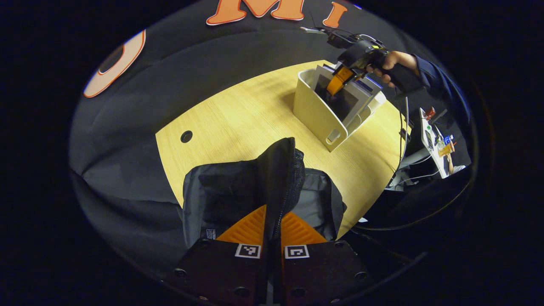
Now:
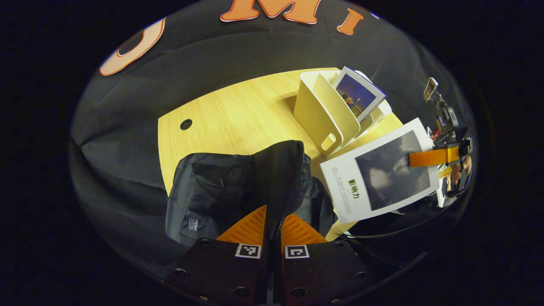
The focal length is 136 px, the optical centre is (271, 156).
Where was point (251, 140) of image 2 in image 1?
[256, 144]
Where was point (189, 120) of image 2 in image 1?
[189, 132]
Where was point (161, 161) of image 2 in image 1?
[168, 177]
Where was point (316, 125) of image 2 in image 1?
[317, 120]
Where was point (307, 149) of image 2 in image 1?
[313, 145]
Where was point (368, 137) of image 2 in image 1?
[368, 126]
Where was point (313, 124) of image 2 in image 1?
[314, 119]
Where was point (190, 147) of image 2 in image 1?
[196, 159]
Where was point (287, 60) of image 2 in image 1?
[276, 59]
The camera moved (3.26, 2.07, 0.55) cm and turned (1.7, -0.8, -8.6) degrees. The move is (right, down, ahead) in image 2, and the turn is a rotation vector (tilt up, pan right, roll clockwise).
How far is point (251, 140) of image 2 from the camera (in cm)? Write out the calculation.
Same point in image 1: (256, 144)
Lens distortion: small
With the camera's turn undone = (256, 144) rotated by (-1.7, 0.8, 8.6) degrees = (260, 146)
Disparity in x = 260 - 251 = 9 px, too small to triangulate
Estimated depth: about 43.9 cm
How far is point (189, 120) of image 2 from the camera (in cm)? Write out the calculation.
Same point in image 1: (189, 132)
Lens distortion: too large to triangulate
Estimated depth: about 46.9 cm
